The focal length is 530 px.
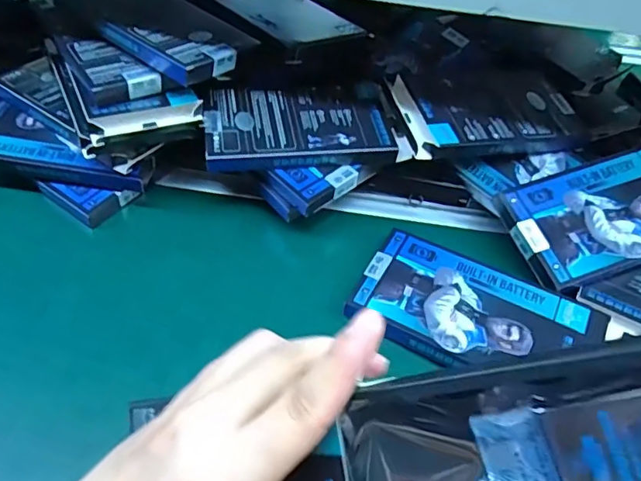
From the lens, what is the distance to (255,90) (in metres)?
0.49

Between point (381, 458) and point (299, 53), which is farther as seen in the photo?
point (299, 53)

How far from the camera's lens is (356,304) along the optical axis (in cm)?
40.9

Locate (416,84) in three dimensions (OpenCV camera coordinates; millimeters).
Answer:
(88, -144, 491)

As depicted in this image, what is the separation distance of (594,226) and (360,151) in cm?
20.5

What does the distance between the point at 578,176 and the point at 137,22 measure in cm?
41.7

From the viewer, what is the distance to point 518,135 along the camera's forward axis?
48.0cm

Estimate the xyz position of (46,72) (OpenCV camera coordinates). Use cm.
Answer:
(-26.3, -16.2, 49.5)

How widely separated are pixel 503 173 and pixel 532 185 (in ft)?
0.12

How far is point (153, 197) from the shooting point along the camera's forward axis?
493 millimetres

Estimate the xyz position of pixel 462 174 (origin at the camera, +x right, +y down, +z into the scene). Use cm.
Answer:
(13.1, -6.2, 49.8)

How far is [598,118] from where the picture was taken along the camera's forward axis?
22.71 inches

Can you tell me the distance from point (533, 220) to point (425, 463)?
12.03 inches

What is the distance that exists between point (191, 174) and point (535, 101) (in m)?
0.34

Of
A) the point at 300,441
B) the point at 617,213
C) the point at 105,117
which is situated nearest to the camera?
the point at 300,441

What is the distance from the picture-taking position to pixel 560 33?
0.59 metres

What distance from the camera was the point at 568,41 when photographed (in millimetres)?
586

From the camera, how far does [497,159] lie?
1.661ft

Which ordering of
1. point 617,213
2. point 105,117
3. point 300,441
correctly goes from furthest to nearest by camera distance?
point 617,213, point 105,117, point 300,441

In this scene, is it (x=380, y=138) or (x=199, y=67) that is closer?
(x=199, y=67)

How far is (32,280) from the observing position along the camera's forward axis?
416mm

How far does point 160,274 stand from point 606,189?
0.39 meters

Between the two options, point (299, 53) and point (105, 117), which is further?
point (299, 53)
